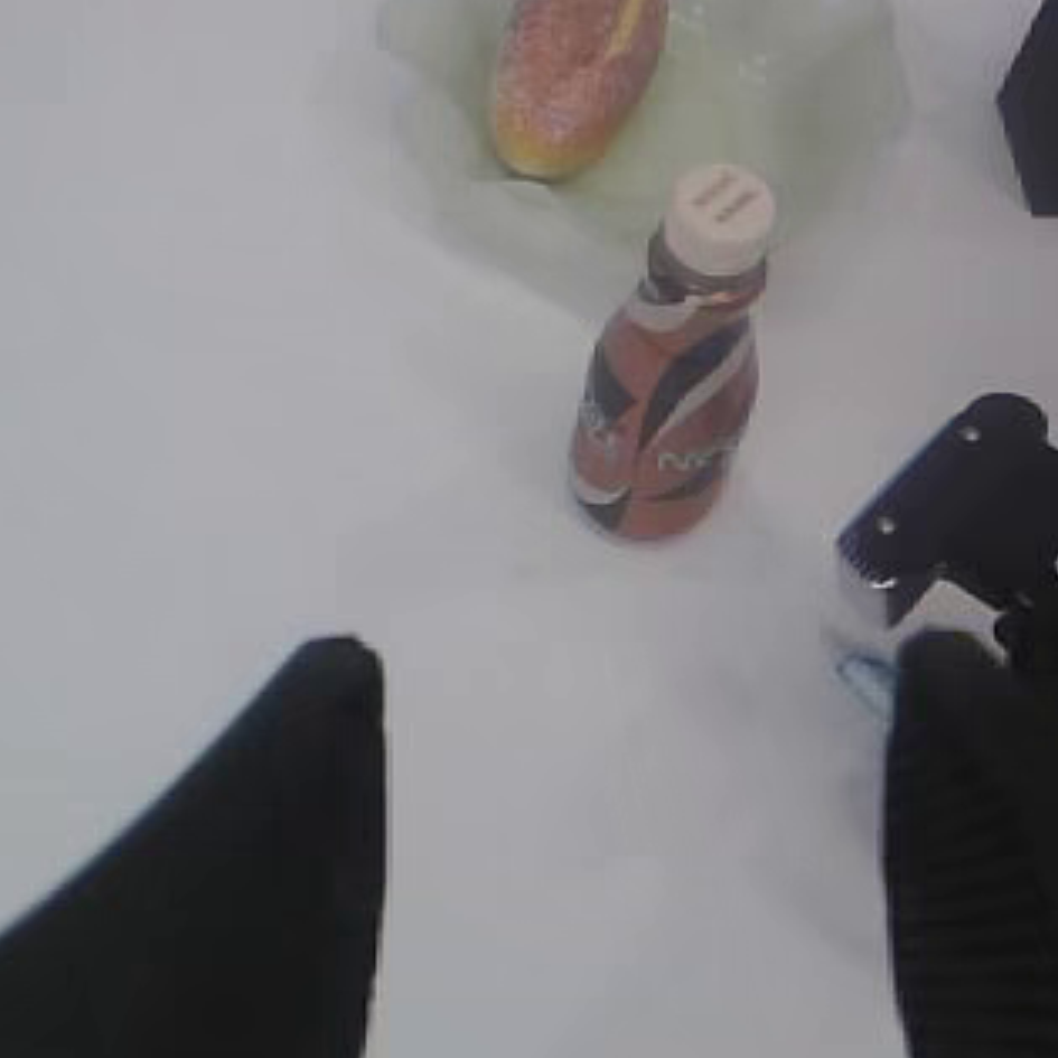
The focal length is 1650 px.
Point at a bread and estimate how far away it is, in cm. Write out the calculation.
Location: (586, 28)
Edge pixels: (504, 34), (636, 100)
Span in pixels = √((636 − 504)² + (100 − 34)²) = 148 px
Real span ≈ 6.0 cm
Depth = focal length × real span ÷ span in pixels = 1650 × 6.0 ÷ 148 = 66.9 cm
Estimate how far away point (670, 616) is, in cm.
58.3
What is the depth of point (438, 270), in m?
0.66
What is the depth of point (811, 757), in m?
0.56
